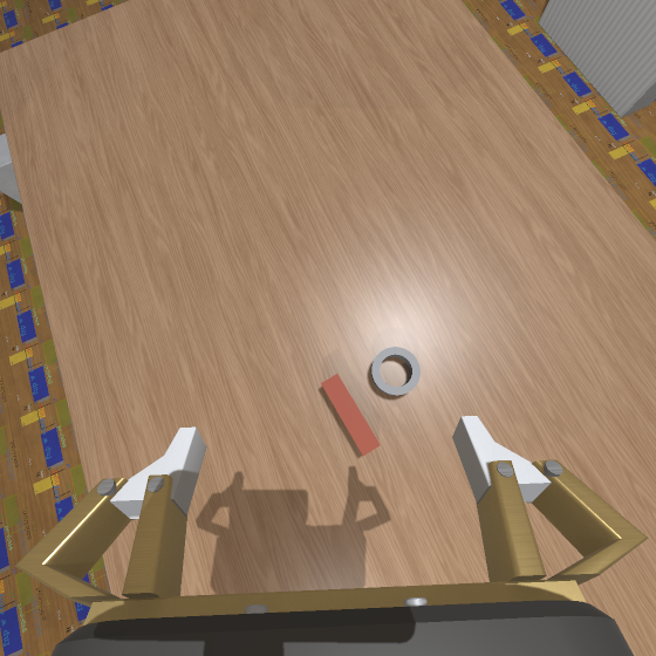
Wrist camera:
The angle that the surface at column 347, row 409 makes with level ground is 0 deg.
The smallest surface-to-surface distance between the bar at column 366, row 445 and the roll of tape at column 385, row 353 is 3 cm.
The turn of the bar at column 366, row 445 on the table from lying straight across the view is 59 deg.
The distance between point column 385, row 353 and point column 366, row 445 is 9 cm.
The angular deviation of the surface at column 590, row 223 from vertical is 90 deg.
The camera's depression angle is 76 deg.
